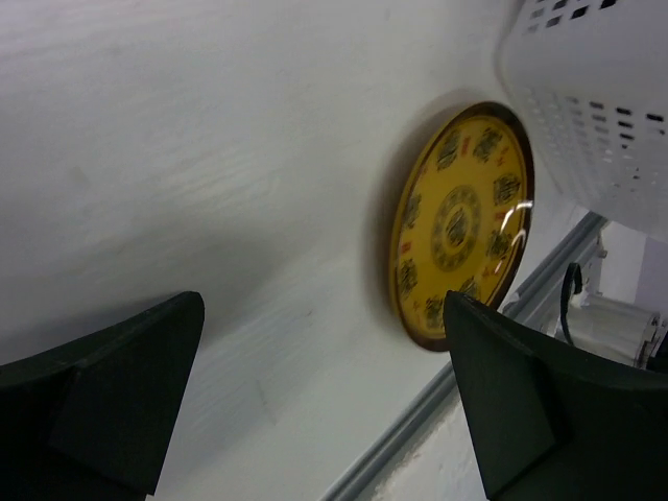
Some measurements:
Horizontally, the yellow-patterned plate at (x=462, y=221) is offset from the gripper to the right.
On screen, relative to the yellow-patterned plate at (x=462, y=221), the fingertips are lower.
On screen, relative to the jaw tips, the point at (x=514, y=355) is lower.
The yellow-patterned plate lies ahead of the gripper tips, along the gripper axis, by 3.9 in.
